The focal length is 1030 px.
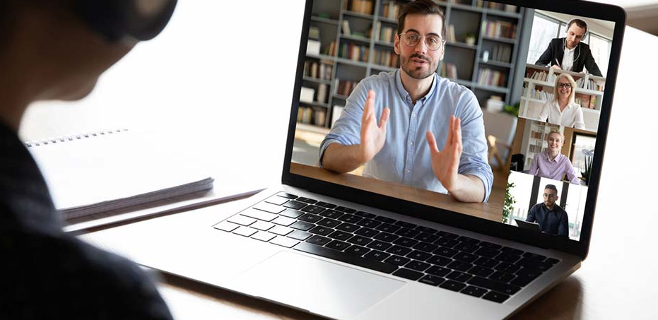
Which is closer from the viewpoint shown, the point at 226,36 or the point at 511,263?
the point at 511,263

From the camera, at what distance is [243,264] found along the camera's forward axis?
3.20ft

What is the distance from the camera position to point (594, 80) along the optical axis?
0.99m

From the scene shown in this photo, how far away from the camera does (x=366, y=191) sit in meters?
1.08

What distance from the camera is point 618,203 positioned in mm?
1142

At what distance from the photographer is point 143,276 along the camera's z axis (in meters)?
0.51

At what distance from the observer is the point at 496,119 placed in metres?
1.00

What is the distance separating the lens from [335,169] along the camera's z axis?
110cm

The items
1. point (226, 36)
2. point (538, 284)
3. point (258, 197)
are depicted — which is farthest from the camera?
point (226, 36)

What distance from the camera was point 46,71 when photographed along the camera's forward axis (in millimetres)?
532

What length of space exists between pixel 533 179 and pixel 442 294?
16cm

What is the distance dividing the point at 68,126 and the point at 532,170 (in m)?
0.66

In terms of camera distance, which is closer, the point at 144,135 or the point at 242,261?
the point at 242,261

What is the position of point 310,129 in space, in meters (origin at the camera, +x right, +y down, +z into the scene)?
(-0.02, -0.03, 1.13)

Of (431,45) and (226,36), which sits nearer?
(431,45)

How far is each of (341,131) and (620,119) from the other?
19.7 inches

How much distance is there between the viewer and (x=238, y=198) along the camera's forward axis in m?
1.15

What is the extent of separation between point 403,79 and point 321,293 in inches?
9.8

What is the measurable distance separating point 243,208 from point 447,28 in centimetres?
29

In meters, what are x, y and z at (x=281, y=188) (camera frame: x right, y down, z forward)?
(-0.05, 0.03, 1.14)

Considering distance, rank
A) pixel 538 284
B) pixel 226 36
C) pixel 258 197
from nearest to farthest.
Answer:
pixel 538 284
pixel 258 197
pixel 226 36

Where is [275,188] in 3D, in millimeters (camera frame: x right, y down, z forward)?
(-59, 32, 1138)

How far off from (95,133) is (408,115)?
1.51 ft
